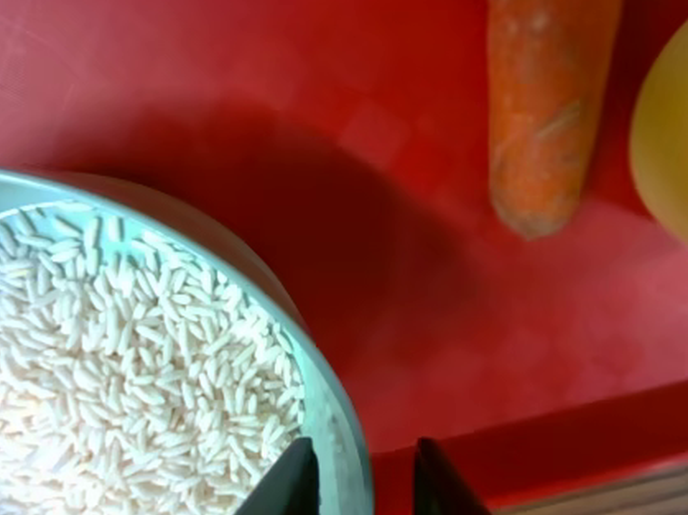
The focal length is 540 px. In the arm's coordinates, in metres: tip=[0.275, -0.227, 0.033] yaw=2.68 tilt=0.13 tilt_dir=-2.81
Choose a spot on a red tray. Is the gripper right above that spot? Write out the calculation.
Red tray: at (275, 96)
Spot straight below the gripper: (351, 352)
Offset right in the picture ≈ -0.015 m
Offset up in the picture ≈ 0.062 m
Picture right, in the arm's axes = (cos(yaw), sin(yaw)) = (cos(2.68), sin(2.68)) = (-0.895, 0.445)
Picture up, in the arm's axes = (-sin(yaw), cos(yaw)) = (-0.445, -0.895)
Move = offset right * picture right + offset up * picture up = -0.015 * (-0.895, 0.445) + 0.062 * (-0.445, -0.895) = (-0.014, -0.062) m
Target = tip + move = (0.275, -0.227) + (-0.014, -0.062) = (0.261, -0.289) m
Length of the move = sqrt((-0.014)^2 + (-0.062)^2) = 0.064 m
Lined up (within 0.02 m)? 0.064 >= 0.02, so no
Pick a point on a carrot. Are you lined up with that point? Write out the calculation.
Carrot: at (553, 13)
Spot straight below the gripper: (351, 352)
Offset right in the picture ≈ 0.032 m
Offset up in the picture ≈ 0.075 m
Picture right, in the arm's axes = (cos(yaw), sin(yaw)) = (cos(2.68), sin(2.68)) = (-0.895, 0.445)
Picture up, in the arm's axes = (-sin(yaw), cos(yaw)) = (-0.445, -0.895)
Move = offset right * picture right + offset up * picture up = 0.032 * (-0.895, 0.445) + 0.075 * (-0.445, -0.895) = (-0.062, -0.053) m
Target = tip + move = (0.275, -0.227) + (-0.062, -0.053) = (0.213, -0.280) m
Length of the move = sqrt((-0.062)^2 + (-0.053)^2) = 0.082 m
Lined up (within 0.02 m)? 0.082 >= 0.02, so no
